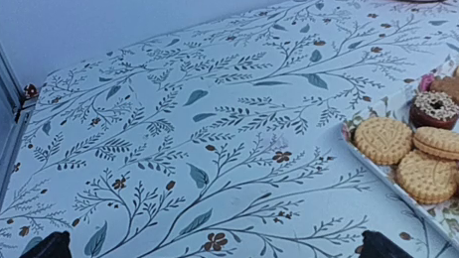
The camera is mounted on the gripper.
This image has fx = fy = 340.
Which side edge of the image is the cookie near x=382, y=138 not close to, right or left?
left
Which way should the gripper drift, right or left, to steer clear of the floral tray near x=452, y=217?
left
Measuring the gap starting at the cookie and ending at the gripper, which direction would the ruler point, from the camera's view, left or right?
left
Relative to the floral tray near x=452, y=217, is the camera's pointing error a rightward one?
no
